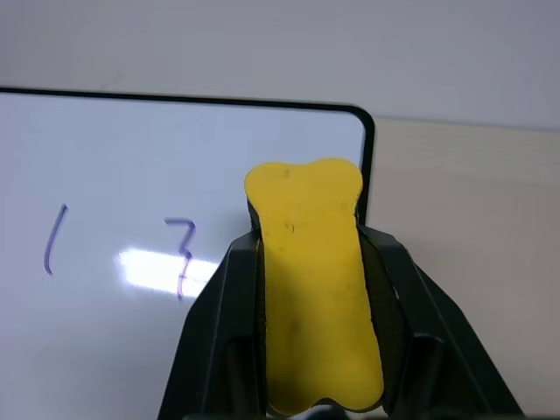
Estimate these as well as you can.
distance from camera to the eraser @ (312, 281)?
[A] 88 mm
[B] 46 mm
[A] 88 mm
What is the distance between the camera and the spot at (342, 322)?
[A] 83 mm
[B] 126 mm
[A] 83 mm
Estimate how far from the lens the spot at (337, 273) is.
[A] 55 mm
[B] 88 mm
[B] 88 mm
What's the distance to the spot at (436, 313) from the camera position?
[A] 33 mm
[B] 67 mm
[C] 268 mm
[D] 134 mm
[B] 67 mm
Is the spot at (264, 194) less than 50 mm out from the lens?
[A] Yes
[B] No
[B] No
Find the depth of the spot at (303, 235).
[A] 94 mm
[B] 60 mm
[A] 94 mm
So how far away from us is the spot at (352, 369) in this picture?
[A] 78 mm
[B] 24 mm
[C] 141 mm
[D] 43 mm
[A] 78 mm
